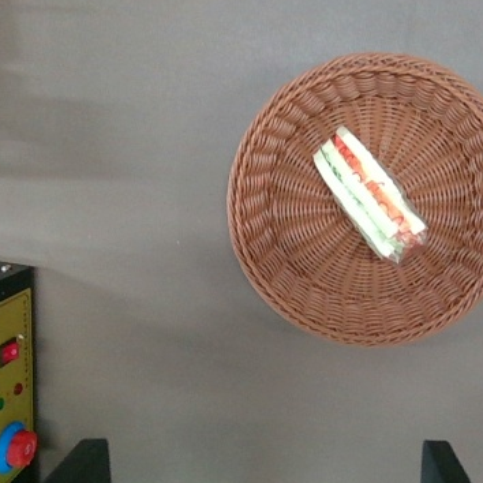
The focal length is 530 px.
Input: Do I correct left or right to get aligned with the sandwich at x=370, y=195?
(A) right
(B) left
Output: (A)
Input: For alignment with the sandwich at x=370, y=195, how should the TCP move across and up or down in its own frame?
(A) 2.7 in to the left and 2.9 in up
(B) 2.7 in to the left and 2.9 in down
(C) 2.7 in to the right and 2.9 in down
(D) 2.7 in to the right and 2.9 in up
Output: (D)
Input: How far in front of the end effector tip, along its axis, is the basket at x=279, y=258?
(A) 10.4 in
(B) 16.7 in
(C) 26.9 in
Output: (B)
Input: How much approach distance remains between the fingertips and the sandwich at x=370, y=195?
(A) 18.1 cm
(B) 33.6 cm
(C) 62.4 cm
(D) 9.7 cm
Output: (B)
